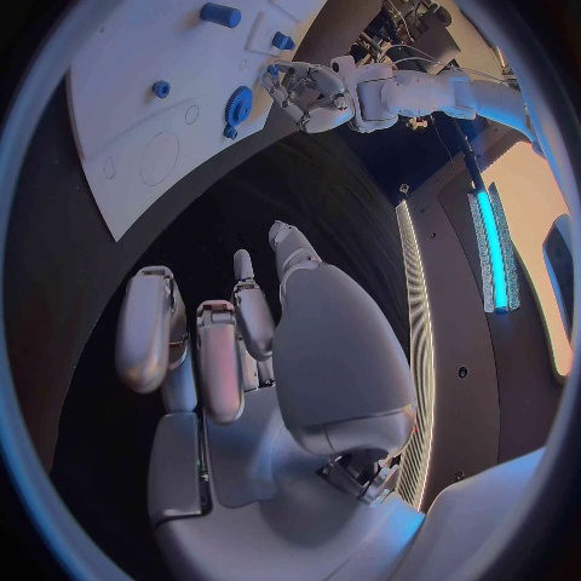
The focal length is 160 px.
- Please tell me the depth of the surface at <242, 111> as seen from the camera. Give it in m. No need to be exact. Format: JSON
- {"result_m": 0.21}
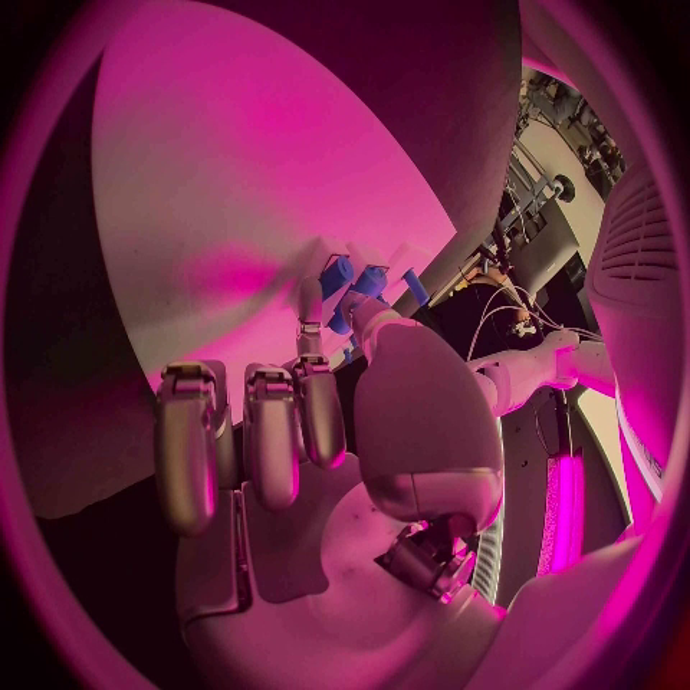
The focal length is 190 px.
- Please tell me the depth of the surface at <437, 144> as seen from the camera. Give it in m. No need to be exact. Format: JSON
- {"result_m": 0.10}
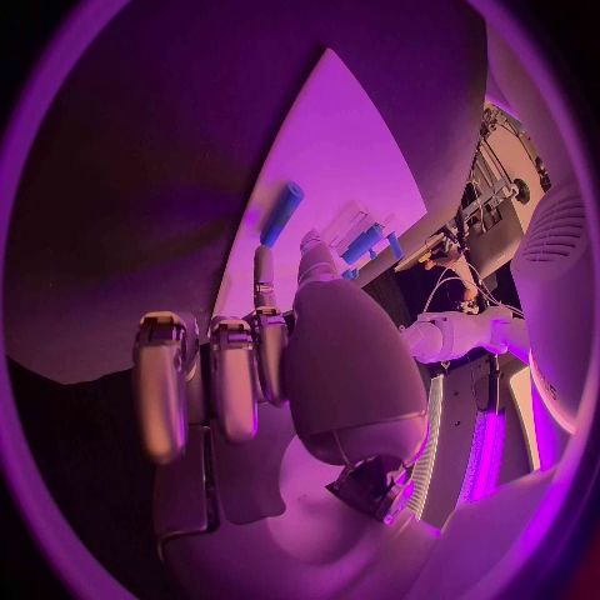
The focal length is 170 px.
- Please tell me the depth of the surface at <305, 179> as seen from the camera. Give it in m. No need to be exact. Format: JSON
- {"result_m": 0.12}
